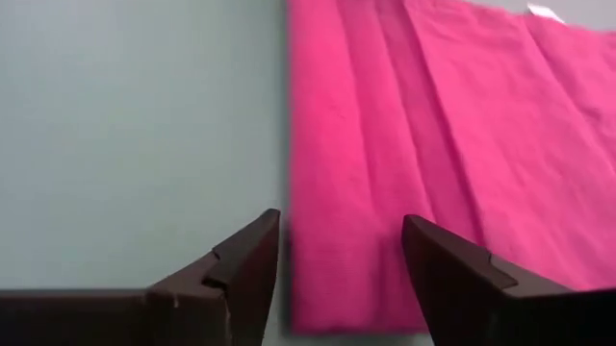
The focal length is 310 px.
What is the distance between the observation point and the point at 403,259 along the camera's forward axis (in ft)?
0.377

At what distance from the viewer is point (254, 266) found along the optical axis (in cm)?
7.7

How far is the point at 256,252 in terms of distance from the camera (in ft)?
0.255

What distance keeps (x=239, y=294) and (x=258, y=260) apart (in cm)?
1.4

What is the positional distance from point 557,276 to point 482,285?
95 millimetres

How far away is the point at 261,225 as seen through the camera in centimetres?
9.4

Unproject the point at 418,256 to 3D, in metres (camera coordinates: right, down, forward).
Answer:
(0.031, 0.024, 0.092)

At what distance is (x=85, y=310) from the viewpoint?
0.034m

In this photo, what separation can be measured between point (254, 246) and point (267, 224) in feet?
0.053

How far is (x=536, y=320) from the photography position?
0.165ft

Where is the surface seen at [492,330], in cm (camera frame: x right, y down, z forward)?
(3.6, 3.1, 6.1)

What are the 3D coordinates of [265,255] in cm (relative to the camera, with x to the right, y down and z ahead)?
(-1.3, 2.2, 8.5)

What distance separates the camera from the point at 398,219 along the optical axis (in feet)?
0.398

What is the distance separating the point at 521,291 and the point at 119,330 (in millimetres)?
64

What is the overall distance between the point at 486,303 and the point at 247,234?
0.195ft

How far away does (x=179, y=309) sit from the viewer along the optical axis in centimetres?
4.3

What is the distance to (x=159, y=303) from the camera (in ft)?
0.126

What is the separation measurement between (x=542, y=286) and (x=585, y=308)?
18 millimetres

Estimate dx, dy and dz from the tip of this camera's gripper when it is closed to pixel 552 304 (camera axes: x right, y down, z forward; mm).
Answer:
(26, 1, -62)
